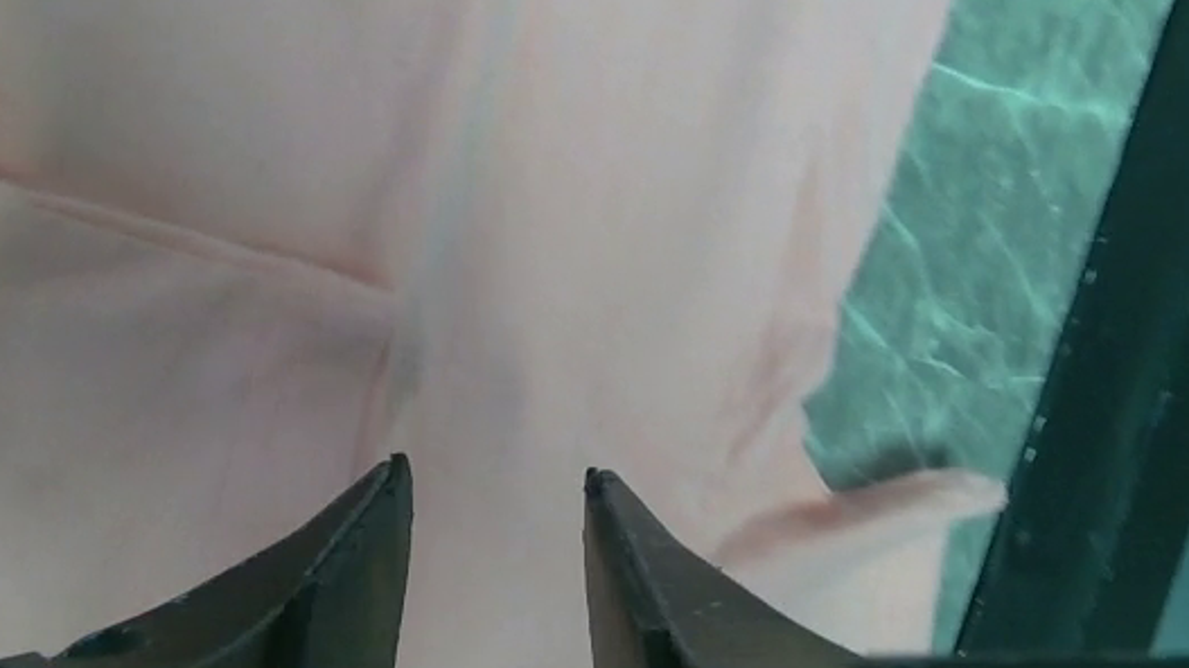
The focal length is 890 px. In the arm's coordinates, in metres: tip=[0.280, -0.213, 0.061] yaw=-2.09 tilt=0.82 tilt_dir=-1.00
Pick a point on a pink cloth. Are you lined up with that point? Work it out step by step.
Pink cloth: at (251, 163)
Spot straight below the gripper: (403, 426)
Offset right in the image ~ -0.030 m
Offset up in the image ~ 0.055 m
Image right, in the arm's axes = (cos(yaw), sin(yaw)) = (cos(-2.09), sin(-2.09)) = (-0.496, -0.868)
Image up, in the arm's axes = (-sin(yaw), cos(yaw)) = (0.868, -0.496)
Move = offset right * image right + offset up * image up = -0.030 * (-0.496, -0.868) + 0.055 * (0.868, -0.496) = (0.063, -0.001) m
Target = tip + move = (0.280, -0.213) + (0.063, -0.001) = (0.343, -0.214) m
Length of the move = sqrt(0.063**2 + (-0.001)**2) = 0.063 m
Lined up (within 0.02 m)? 0.063 >= 0.02, so no
